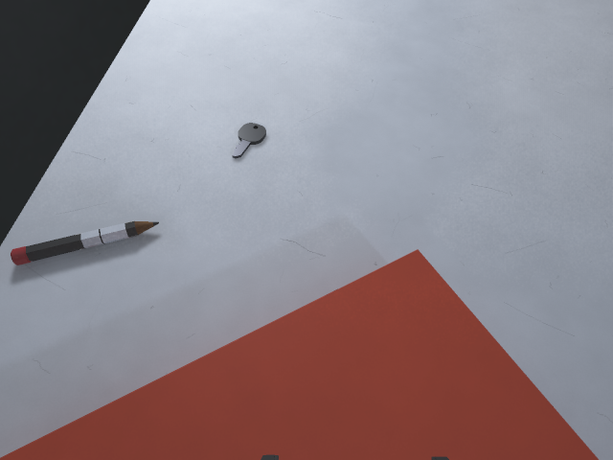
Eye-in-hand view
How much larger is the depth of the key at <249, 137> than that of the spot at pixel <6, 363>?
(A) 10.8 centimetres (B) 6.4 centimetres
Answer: A
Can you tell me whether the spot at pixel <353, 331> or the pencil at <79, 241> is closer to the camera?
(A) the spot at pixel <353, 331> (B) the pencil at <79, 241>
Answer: A
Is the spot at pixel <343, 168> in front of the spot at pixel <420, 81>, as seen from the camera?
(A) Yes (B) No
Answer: A
